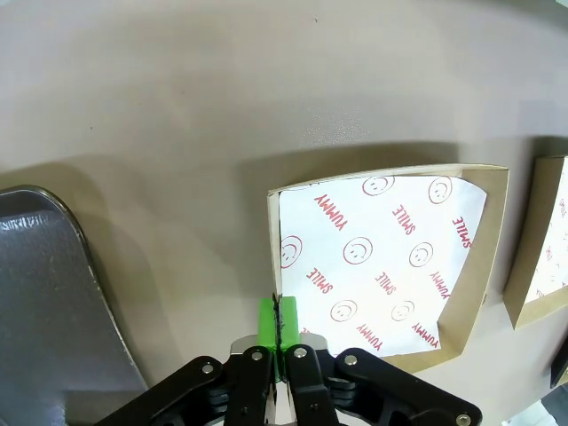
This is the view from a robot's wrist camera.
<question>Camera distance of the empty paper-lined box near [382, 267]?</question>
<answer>around 18 cm</answer>
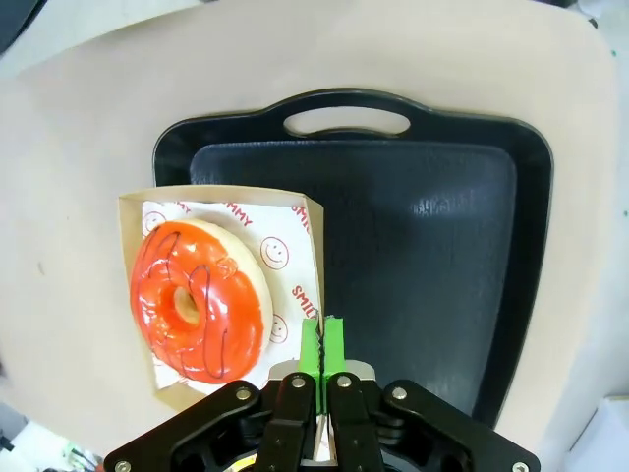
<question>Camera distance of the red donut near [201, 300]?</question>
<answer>around 16 cm</answer>
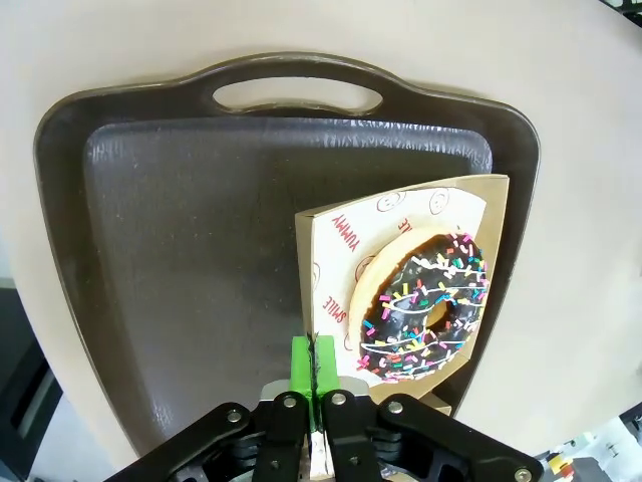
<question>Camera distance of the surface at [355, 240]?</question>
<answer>around 16 cm</answer>
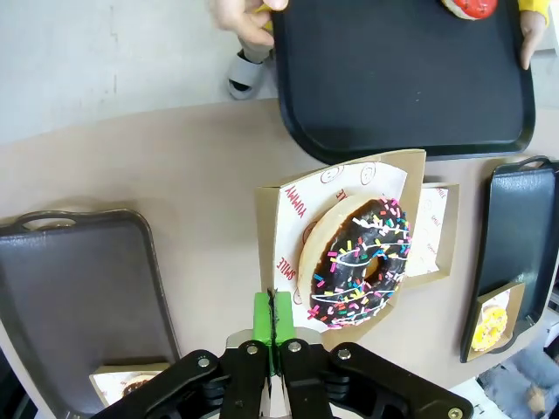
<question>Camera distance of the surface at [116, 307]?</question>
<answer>around 37 cm</answer>
